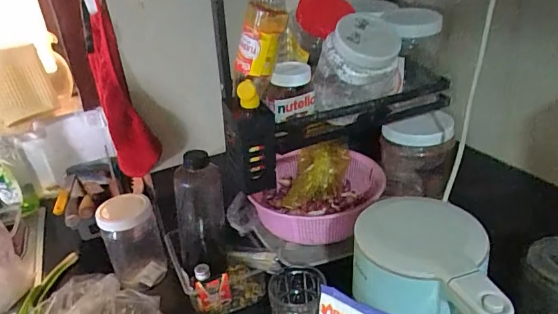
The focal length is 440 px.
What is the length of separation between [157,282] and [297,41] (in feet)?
1.62

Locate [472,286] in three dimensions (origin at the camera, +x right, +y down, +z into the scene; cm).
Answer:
(16.4, 10.9, 37.4)

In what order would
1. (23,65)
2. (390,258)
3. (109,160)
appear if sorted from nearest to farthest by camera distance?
(390,258)
(23,65)
(109,160)

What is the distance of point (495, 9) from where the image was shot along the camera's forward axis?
1.702 ft

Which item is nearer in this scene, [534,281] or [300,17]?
[534,281]

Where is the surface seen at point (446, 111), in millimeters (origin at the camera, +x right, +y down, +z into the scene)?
(270, -72, 710)

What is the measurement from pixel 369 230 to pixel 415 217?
5.1 centimetres

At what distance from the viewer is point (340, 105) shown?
0.62 meters

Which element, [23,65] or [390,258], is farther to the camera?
[23,65]

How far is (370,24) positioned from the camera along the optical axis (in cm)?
58.4

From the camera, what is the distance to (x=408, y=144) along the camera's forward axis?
27.31 inches

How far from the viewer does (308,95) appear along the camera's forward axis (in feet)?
2.06

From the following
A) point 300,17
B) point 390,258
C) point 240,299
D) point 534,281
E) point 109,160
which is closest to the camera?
point 390,258

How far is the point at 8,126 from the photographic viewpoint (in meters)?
0.93

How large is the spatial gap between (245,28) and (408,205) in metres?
0.29

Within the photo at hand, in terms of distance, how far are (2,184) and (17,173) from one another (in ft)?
0.15

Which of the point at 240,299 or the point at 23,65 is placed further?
the point at 23,65

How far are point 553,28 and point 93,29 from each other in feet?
2.04

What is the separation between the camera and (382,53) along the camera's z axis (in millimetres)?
552

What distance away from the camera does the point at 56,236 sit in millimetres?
1137

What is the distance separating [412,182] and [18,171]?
0.91m

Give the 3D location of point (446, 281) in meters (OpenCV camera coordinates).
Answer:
(0.148, 0.109, 0.388)

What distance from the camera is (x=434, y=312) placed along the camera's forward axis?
1.345ft
